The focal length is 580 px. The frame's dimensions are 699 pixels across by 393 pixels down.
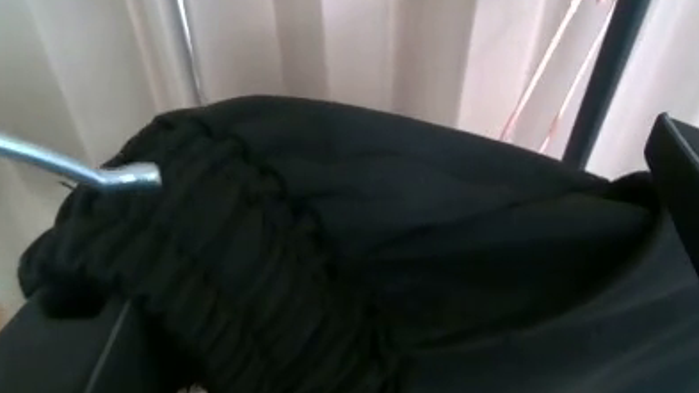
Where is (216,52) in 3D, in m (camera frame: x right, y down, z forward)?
(-0.183, -0.200, 0.807)

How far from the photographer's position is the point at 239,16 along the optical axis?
0.756 meters

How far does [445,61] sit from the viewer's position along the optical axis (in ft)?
2.639

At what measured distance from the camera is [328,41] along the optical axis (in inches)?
30.79

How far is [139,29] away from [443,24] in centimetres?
40.4

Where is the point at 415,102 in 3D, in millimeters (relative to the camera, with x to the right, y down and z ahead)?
(102, -144, 869)

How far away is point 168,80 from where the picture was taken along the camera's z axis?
2.801 feet

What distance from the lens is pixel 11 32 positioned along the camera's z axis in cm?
77.5

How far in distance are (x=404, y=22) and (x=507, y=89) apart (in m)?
0.203

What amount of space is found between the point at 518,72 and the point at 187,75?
19.01 inches

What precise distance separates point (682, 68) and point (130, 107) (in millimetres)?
825

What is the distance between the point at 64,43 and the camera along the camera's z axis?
78.3 cm

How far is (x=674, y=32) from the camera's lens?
2.502ft

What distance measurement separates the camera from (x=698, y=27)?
752 mm

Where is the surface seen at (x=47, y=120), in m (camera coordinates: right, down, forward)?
(-0.454, -0.116, 0.901)

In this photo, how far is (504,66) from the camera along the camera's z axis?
0.813 meters

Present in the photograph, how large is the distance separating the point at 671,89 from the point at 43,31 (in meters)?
0.900

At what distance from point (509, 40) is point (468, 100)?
0.393 feet
